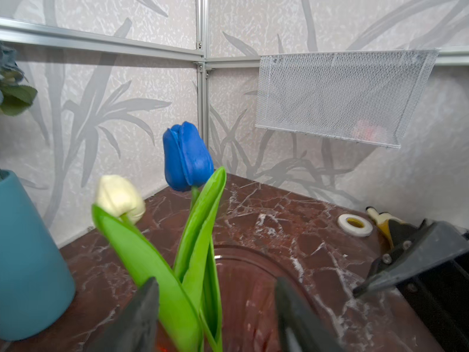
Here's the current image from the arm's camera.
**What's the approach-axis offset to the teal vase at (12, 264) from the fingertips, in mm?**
114 millimeters ahead.

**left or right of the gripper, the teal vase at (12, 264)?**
Left for the teal vase at (12, 264).

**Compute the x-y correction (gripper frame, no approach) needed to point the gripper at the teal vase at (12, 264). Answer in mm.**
Go 251 millimeters to the left and 115 millimeters down.

